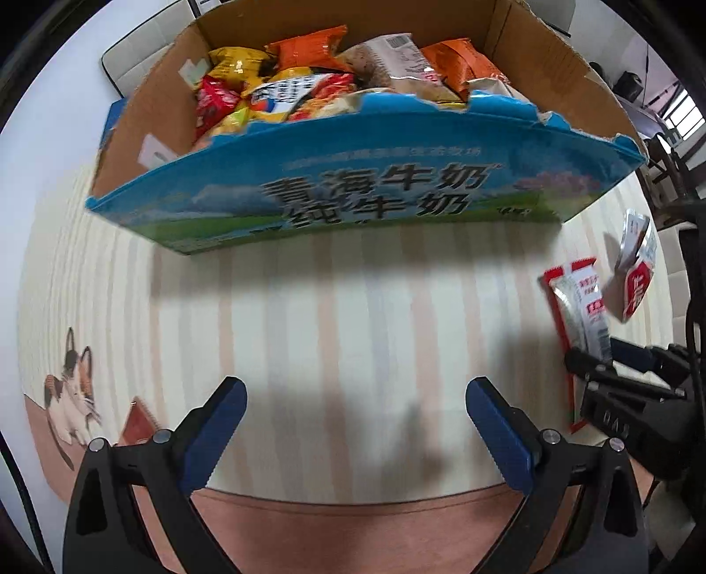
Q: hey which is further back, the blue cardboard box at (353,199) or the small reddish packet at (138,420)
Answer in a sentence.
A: Of the blue cardboard box at (353,199) and the small reddish packet at (138,420), the more remote from the camera is the small reddish packet.
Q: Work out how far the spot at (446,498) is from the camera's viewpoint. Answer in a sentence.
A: In camera coordinates, the spot at (446,498) has a depth of 0.148 meters.
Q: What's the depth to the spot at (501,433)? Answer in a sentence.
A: The distance between the lens and the spot at (501,433) is 0.073 meters.
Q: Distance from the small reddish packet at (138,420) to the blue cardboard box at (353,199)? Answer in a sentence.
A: The blue cardboard box at (353,199) and the small reddish packet at (138,420) are 0.264 meters apart.
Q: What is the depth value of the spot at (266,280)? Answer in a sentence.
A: The spot at (266,280) has a depth from the camera of 0.186 meters.
